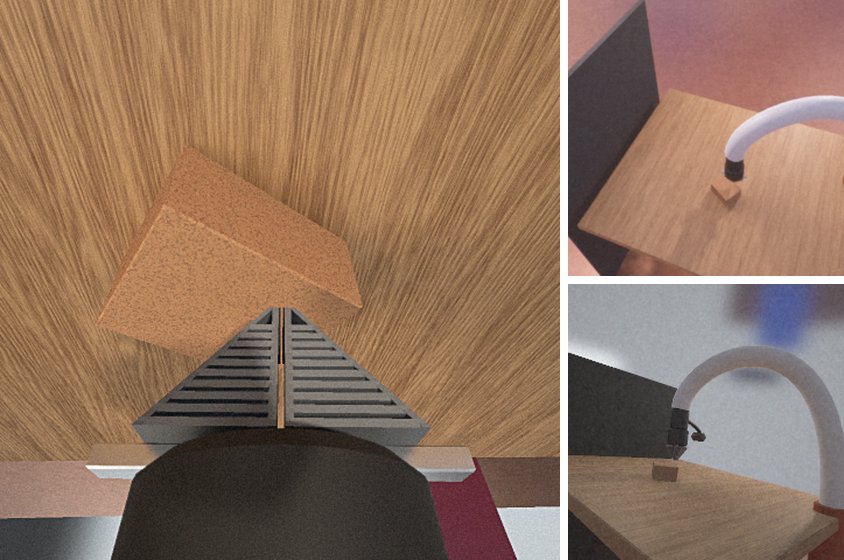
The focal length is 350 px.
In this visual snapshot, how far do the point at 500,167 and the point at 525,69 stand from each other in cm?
3.8

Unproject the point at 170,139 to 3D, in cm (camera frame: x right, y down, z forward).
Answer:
(-4.3, -5.5, 13.9)

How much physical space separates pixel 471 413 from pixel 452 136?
0.932 feet

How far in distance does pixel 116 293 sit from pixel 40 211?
63 mm

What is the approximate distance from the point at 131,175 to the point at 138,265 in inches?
1.85

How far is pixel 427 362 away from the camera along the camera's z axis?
262 mm

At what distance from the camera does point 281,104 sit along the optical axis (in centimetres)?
13.1

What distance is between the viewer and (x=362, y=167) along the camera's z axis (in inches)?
5.90

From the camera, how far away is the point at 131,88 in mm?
125

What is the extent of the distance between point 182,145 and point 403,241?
114mm

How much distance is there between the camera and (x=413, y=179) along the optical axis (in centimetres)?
15.4

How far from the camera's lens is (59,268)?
7.28 inches

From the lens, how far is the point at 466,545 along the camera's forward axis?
205.4cm

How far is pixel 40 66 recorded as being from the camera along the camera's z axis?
0.12 m

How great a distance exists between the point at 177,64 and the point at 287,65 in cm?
3.8

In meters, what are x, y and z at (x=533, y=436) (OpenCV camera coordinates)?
(0.271, 0.167, 0.376)

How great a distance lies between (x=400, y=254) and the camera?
18.6 centimetres

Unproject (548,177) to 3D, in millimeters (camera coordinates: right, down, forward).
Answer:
(119, -45, 156)
